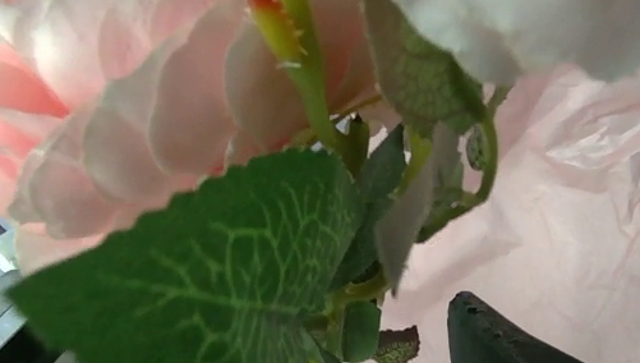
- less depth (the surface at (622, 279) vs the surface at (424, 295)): the surface at (622, 279)
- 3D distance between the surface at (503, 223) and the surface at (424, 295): 11.3 centimeters
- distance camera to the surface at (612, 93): 32.3 centimeters
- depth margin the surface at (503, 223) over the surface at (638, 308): 9.7 centimeters
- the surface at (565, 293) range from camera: 37.8 centimeters
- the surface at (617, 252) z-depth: 34.3 centimeters
